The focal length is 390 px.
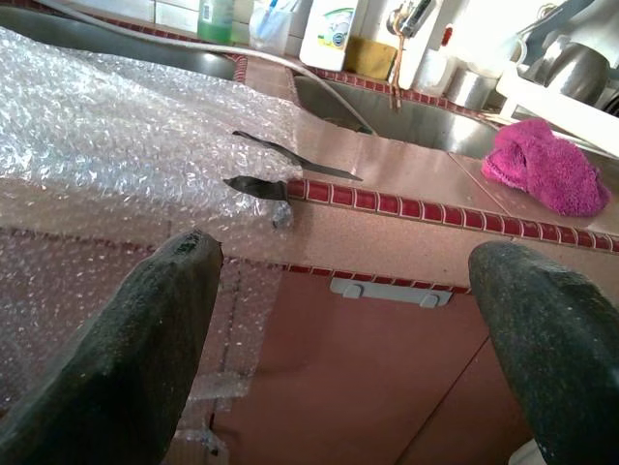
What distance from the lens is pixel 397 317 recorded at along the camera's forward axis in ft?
1.55

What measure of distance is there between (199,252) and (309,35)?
28.17 inches

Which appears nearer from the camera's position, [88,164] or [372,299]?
[88,164]

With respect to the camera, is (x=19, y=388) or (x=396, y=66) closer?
(x=19, y=388)

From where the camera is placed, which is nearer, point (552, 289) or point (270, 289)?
point (552, 289)

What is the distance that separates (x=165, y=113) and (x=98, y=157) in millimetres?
65

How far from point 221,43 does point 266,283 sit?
1.831 ft

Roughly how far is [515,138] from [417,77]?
0.38m

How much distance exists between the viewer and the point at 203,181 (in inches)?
10.32

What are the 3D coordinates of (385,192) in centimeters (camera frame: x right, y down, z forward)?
(6.4, -2.9, 33.0)

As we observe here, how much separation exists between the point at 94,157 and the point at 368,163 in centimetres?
23.4

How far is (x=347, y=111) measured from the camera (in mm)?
742

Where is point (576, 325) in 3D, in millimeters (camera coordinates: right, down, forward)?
(44, 17, 64)

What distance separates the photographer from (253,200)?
10.54 inches

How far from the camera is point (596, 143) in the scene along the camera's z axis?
0.54 meters

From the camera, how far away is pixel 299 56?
2.542 feet

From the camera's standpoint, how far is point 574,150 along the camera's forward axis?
1.284ft

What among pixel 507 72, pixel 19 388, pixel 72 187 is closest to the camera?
pixel 72 187

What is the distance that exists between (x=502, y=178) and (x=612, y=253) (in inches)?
4.85

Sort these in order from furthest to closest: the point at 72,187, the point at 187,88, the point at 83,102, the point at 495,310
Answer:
the point at 187,88
the point at 83,102
the point at 72,187
the point at 495,310

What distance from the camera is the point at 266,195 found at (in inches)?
10.61

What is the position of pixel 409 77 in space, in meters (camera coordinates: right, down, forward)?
(0.196, -0.295, 0.766)

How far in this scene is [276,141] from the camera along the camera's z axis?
0.33 meters
